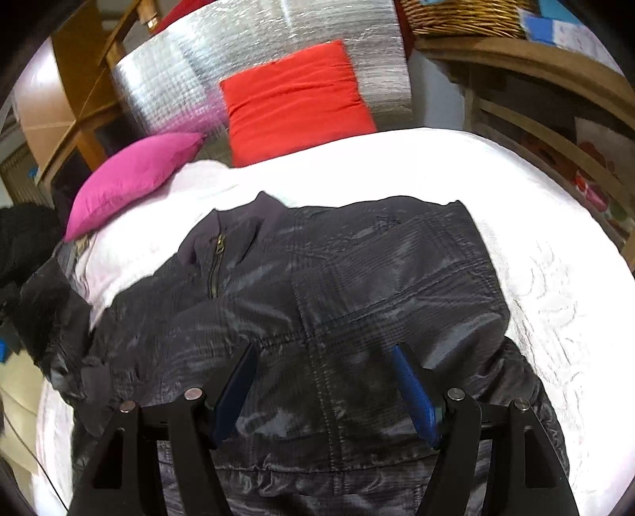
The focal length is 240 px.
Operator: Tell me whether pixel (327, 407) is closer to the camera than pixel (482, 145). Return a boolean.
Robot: true
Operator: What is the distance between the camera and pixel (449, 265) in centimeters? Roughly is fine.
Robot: 15
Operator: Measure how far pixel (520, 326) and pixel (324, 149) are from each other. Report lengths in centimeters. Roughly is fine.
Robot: 46
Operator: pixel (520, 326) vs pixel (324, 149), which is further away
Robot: pixel (324, 149)
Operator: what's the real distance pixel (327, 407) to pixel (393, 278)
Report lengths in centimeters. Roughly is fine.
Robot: 10
